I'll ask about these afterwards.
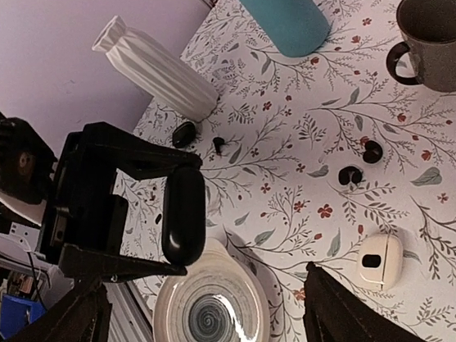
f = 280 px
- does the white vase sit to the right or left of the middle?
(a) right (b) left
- b
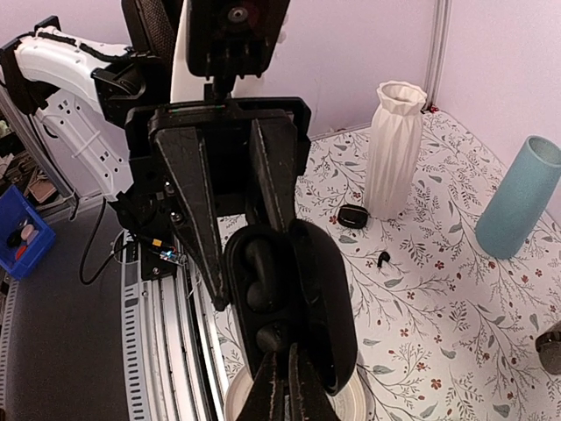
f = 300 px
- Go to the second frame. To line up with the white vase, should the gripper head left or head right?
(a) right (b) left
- a
